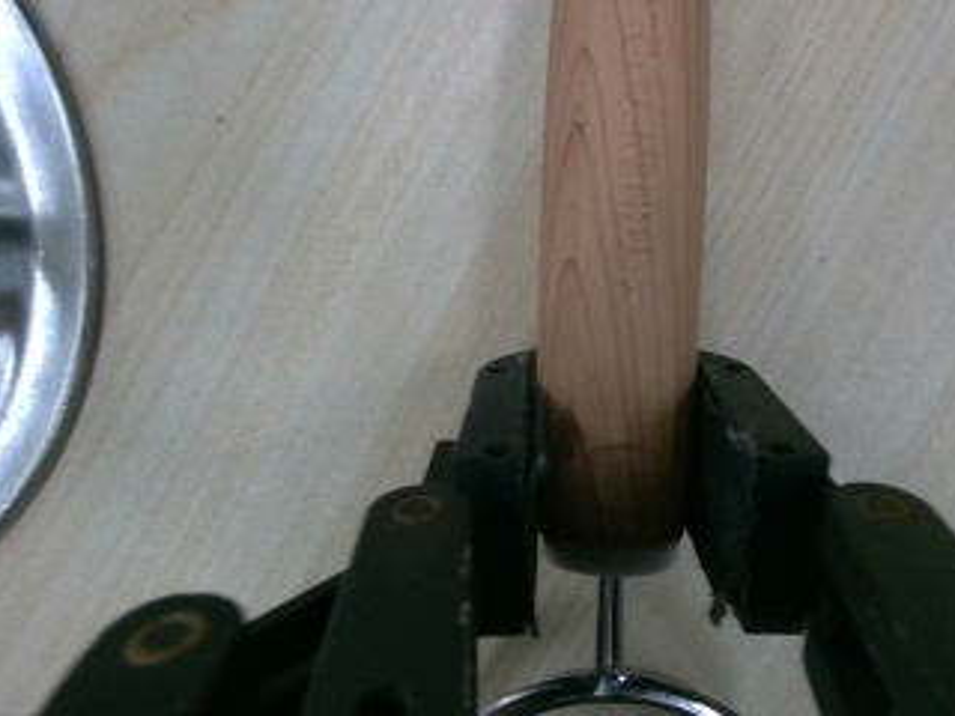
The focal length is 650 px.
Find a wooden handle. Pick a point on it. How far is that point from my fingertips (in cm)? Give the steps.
Where the fingertips would meet: at (613, 401), depth: about 11.4 cm
Wooden handle: at (625, 111), depth: about 7.7 cm
Ahead = object depth - fingertip depth = 7.7 - 11.4 = -3.7 cm
Right of the fingertips: about -0.2 cm
Down from the fingertips: about -3.7 cm
Distance = sqrt(ahead^2 + right^2 + down^2) = sqrt((-3.7)^2 + (-0.2)^2 + (-3.7)^2) = 5.2 cm
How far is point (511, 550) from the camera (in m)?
0.070
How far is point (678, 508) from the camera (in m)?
0.084
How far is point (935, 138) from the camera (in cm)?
10.8
